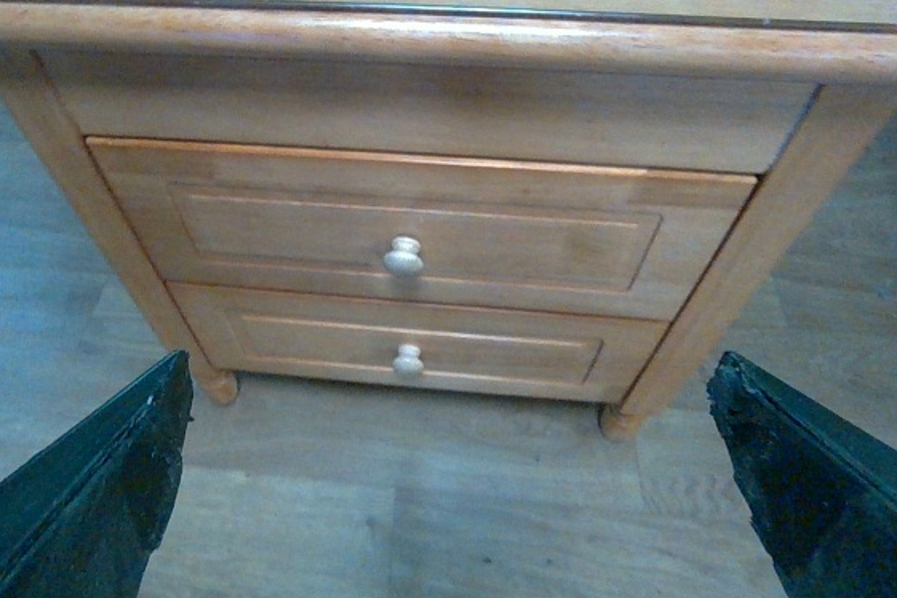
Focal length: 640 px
Is the target, the drawer seen at 298,334, left or right of where the fingers are?
Left

how far ahead along the gripper direction is the knob seen at 402,259
Round it. Write numbers in words.
Twenty-four centimetres

